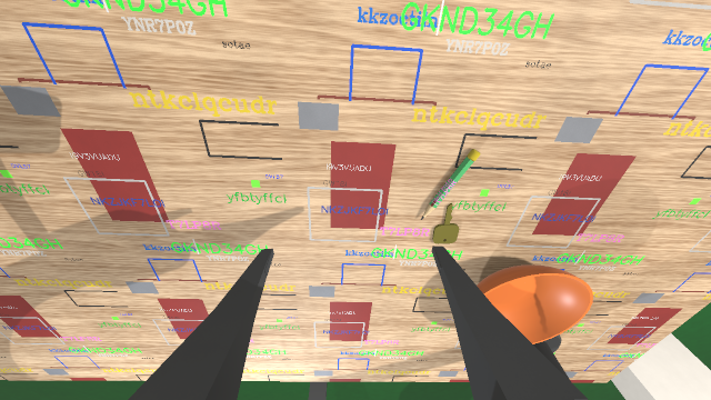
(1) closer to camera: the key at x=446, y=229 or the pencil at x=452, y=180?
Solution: pencil
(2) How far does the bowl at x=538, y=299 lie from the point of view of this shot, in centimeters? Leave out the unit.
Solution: 34.5
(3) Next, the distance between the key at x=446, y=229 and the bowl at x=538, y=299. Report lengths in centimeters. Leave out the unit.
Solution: 18.6
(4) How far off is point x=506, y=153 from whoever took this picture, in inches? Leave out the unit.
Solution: 9.4
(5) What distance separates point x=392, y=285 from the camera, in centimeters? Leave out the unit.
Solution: 33.6
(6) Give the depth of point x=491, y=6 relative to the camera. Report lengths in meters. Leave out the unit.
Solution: 0.178
